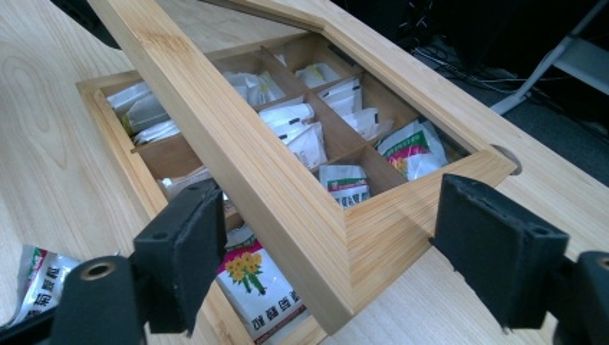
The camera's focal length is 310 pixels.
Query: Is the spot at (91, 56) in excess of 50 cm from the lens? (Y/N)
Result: N
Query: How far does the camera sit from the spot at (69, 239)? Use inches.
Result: 8.7
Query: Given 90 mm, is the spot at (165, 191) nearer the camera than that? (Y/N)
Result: N
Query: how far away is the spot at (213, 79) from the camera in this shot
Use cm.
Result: 13.2
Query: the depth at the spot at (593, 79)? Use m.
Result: 1.497
